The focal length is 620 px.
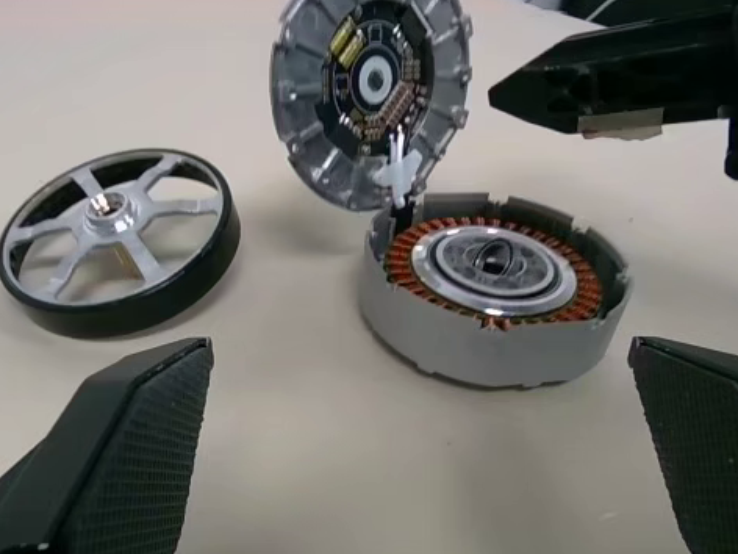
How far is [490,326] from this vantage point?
0.600 feet

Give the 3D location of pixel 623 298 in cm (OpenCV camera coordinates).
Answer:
(8.3, 0.7, 19.9)

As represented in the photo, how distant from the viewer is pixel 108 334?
0.656ft

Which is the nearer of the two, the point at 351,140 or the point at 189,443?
the point at 189,443

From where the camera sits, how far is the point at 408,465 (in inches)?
6.71

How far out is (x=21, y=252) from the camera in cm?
22.1

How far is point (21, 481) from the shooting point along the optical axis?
0.195ft

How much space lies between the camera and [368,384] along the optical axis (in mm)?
197

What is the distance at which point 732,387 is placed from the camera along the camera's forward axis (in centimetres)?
7.4

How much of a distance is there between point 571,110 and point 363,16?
7.6cm

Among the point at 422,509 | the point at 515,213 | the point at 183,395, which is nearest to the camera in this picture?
the point at 183,395

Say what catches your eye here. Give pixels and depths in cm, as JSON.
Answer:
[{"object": "housing", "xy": [488, 287], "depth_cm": 20.7}]

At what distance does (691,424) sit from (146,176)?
0.672 ft

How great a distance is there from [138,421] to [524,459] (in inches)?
5.24

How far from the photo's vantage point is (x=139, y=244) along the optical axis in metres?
0.210

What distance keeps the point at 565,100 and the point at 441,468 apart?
0.116 m

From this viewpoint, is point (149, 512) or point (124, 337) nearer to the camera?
point (149, 512)

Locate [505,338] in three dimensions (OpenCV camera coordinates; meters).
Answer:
(0.041, 0.019, 0.183)
